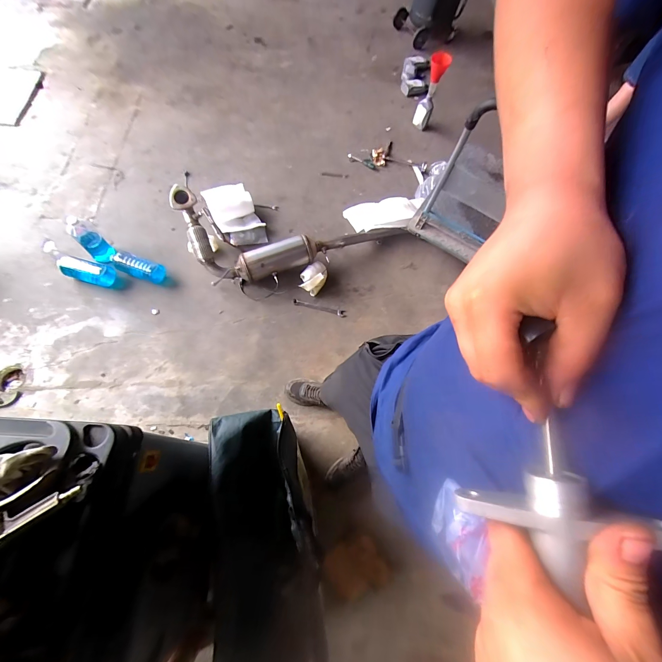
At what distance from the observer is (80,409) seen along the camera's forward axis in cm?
131.8

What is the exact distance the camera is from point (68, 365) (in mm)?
1376

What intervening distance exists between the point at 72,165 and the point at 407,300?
2.42m

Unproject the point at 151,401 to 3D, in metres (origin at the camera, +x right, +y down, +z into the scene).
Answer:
(-0.757, 0.296, 1.291)

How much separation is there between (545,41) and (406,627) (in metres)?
1.43

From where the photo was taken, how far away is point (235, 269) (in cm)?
146.9

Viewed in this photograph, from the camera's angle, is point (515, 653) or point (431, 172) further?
point (431, 172)

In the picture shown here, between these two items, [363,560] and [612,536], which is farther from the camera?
[363,560]

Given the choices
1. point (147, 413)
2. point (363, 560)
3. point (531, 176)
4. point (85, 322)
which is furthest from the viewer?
point (85, 322)

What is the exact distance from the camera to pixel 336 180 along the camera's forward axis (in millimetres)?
1849

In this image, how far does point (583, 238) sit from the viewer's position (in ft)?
0.55

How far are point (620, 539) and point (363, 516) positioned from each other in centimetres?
112.5

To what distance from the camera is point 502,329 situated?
0.18 meters

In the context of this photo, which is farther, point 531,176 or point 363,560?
point 363,560

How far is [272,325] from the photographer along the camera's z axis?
1.51 metres

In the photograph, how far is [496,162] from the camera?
1823 mm

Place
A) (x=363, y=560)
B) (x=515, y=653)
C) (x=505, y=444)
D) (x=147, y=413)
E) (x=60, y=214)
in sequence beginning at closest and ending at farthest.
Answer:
(x=515, y=653)
(x=505, y=444)
(x=363, y=560)
(x=147, y=413)
(x=60, y=214)

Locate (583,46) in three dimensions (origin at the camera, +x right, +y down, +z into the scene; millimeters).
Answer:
(162, -183, 196)

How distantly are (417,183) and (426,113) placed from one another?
749mm

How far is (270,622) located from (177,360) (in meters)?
1.01

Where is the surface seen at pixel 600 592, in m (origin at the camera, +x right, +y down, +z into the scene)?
(0.139, 0.135, 0.157)

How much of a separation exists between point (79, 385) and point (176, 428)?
492 mm

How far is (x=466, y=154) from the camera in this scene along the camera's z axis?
171.2 cm
